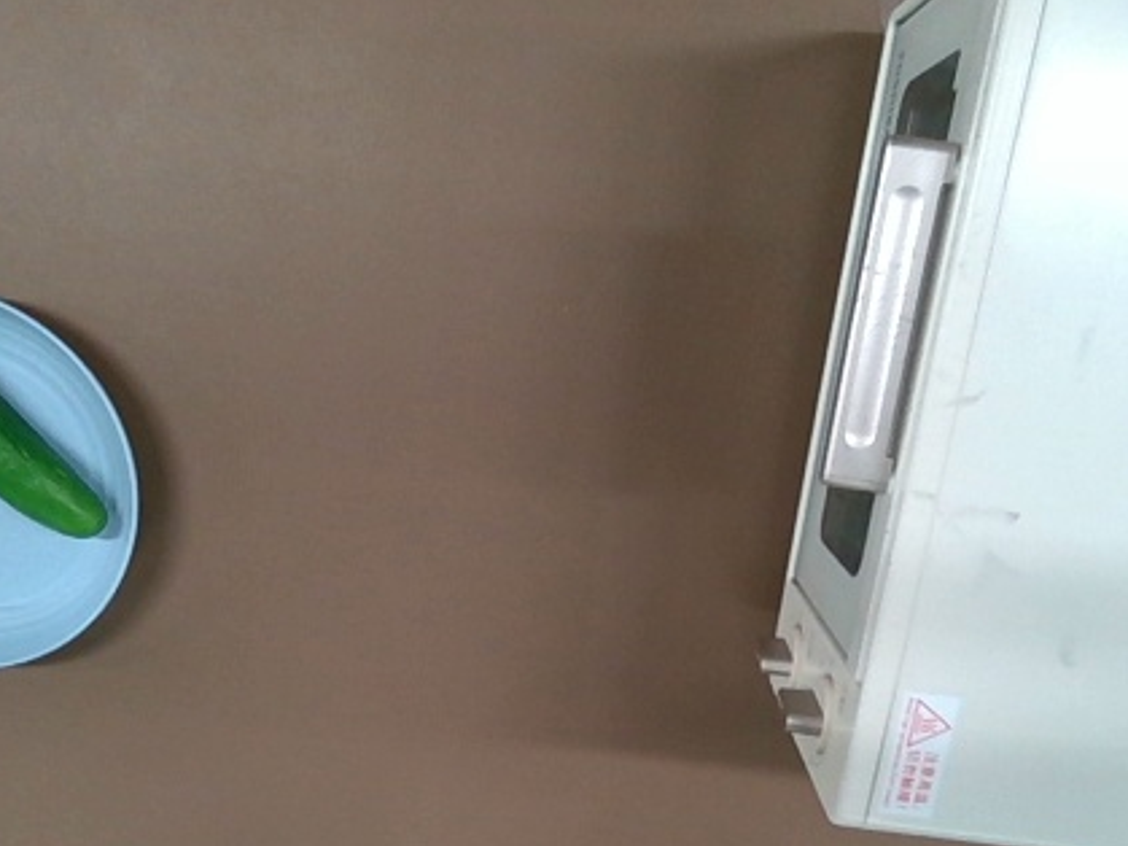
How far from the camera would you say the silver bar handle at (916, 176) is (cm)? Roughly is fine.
38 cm.
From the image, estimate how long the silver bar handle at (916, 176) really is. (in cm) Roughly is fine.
13 cm.
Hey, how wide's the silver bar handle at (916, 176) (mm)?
24 mm.
